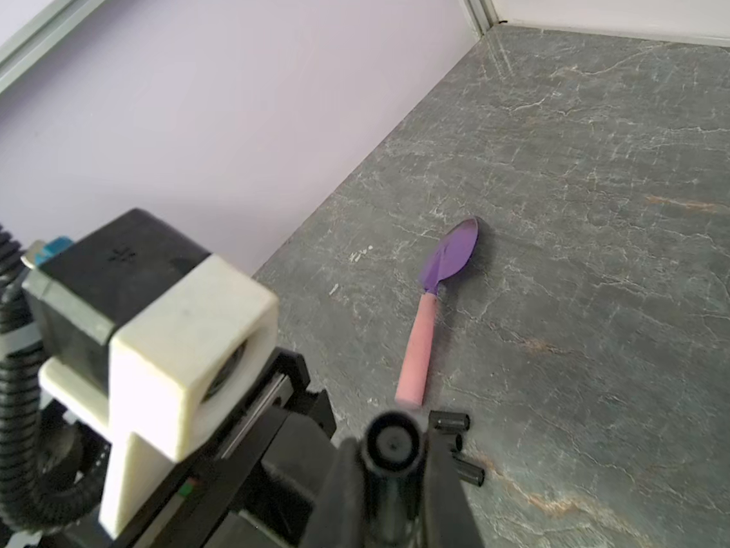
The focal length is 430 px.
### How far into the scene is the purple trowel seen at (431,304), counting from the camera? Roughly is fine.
44 cm

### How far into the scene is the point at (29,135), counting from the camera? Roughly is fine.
51 cm

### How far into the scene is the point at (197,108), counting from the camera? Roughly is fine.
57 cm

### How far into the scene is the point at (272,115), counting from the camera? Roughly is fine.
62 cm

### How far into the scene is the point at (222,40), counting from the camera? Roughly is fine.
55 cm

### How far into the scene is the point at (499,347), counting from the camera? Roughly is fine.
40 cm

